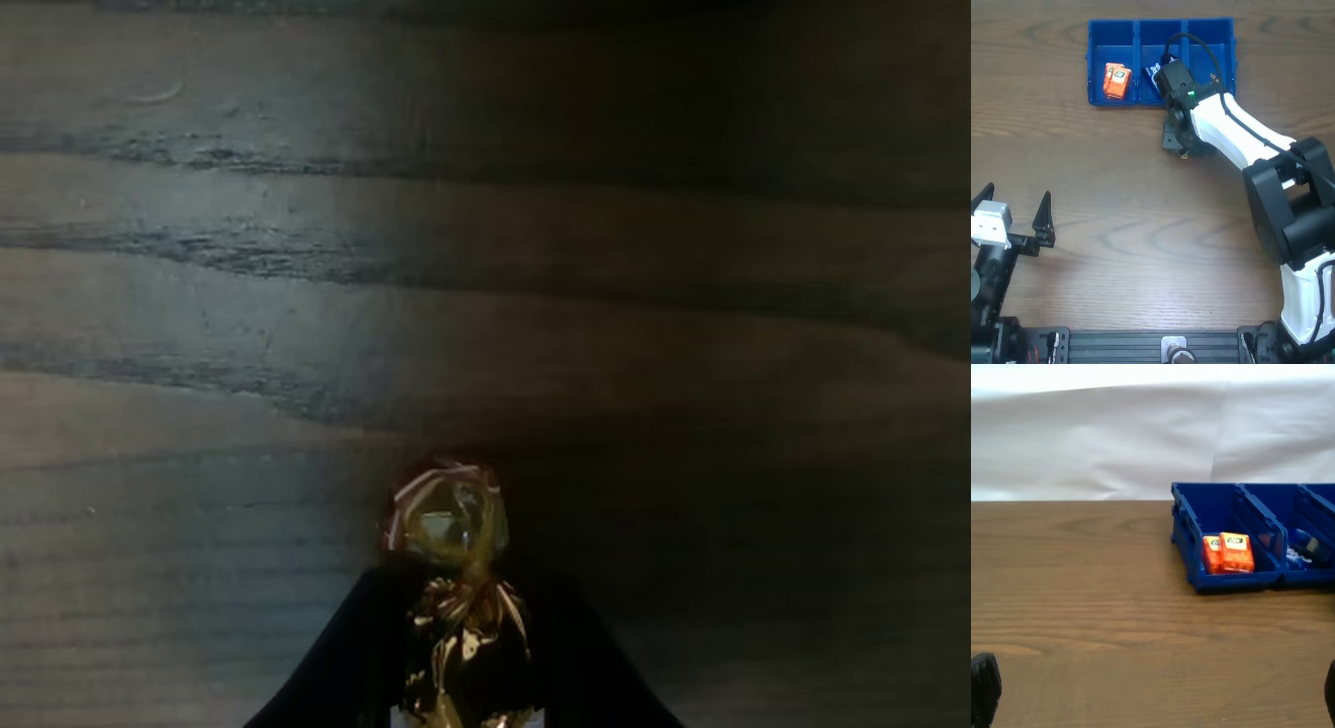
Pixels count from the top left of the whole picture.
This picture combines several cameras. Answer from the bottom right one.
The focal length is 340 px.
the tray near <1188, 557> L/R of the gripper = Right.
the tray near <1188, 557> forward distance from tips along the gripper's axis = 0.303 meters.
